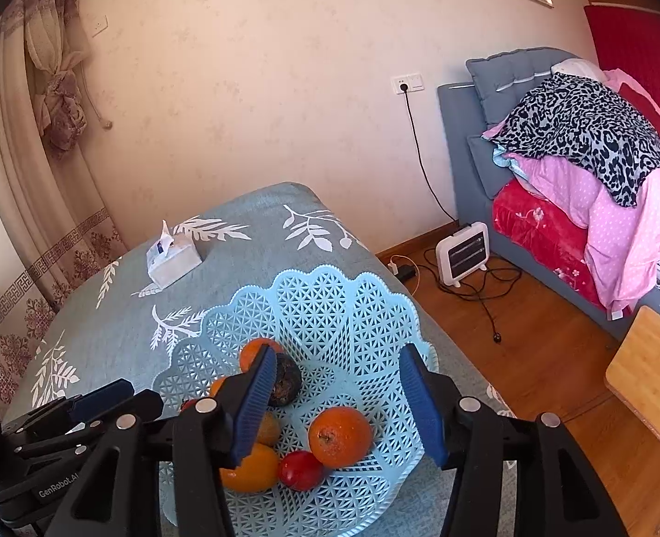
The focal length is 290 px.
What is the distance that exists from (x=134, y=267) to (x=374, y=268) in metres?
0.544

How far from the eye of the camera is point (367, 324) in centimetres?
20.5

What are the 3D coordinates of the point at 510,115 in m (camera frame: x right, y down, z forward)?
(0.860, -0.746, 1.018)

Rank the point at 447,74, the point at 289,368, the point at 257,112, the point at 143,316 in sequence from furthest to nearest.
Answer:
1. the point at 447,74
2. the point at 257,112
3. the point at 143,316
4. the point at 289,368

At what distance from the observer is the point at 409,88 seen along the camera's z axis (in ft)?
3.835

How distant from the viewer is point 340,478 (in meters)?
0.137

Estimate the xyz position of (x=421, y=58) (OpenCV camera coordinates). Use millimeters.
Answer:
(455, -1072, 1101)

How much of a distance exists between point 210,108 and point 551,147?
1393mm

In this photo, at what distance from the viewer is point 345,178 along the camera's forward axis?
4.261 feet

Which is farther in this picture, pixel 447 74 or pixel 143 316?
pixel 447 74

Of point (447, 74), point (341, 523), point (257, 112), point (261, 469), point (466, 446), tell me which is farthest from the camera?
point (447, 74)

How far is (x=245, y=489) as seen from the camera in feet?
0.429

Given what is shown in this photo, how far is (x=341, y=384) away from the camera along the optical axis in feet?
0.655

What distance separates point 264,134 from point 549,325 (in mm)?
1442

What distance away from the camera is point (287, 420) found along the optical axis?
0.615 feet

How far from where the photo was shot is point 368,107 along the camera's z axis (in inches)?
46.15

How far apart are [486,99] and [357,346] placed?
1451 mm

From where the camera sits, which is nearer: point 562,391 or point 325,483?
point 325,483

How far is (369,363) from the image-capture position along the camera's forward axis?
0.194 meters

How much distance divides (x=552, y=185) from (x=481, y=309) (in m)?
0.621

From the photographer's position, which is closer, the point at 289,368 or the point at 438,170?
the point at 289,368

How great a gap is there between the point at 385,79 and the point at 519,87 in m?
0.717

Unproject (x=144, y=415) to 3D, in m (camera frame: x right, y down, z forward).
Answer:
(-0.107, 0.082, 0.120)
